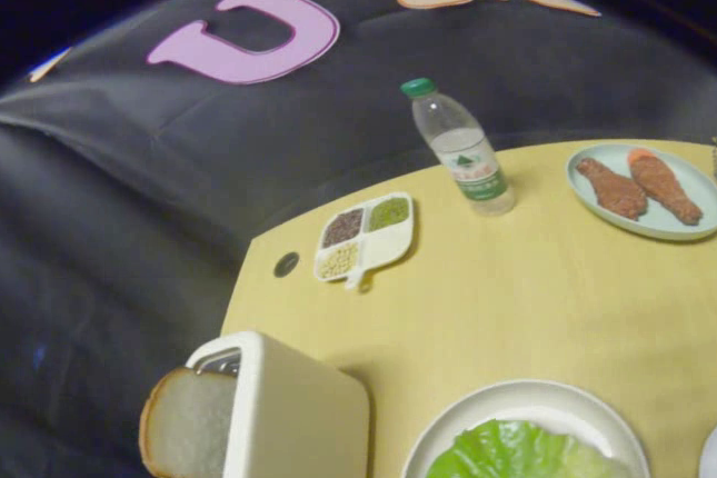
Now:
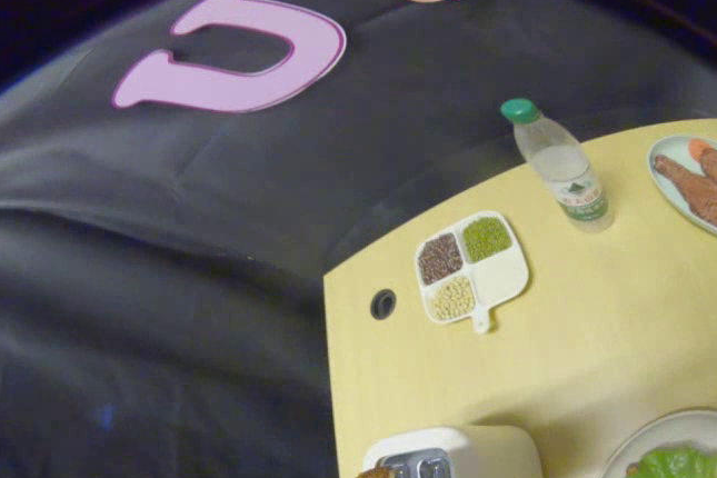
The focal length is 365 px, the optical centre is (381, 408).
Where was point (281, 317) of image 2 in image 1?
[203, 268]
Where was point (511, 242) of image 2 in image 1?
[407, 218]
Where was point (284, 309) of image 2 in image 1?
[208, 262]
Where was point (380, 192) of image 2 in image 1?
[327, 171]
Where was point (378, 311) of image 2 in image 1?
[281, 271]
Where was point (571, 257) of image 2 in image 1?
[459, 234]
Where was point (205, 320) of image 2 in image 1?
[133, 254]
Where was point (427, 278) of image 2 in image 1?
[326, 243]
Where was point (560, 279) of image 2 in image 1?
[442, 252]
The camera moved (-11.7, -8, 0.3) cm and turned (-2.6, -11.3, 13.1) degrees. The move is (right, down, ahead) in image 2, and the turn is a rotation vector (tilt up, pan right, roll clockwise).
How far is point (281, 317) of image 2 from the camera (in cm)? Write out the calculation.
Match in image 1: (203, 268)
Lens distortion: too large to triangulate
Depth by eye: about 74.6 cm
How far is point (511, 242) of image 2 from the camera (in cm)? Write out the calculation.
Match in image 1: (407, 218)
Lens distortion: too large to triangulate
Depth by eye: about 40.7 cm
